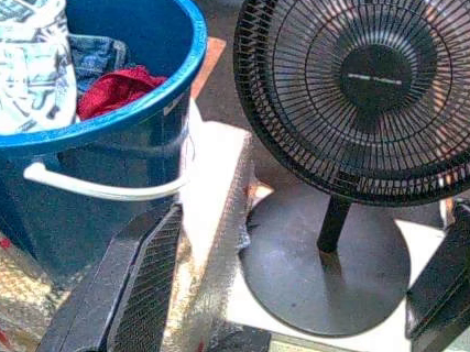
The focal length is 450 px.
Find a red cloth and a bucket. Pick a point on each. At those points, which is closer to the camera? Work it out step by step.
Red cloth: at (119, 87), depth ≈ 55.8 cm
Bucket: at (77, 187), depth ≈ 34.7 cm
Compare the depths: 34.7 < 55.8
Closer to the camera: bucket
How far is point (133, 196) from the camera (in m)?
0.388
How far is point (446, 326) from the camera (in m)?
0.661
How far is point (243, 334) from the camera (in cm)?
78.2
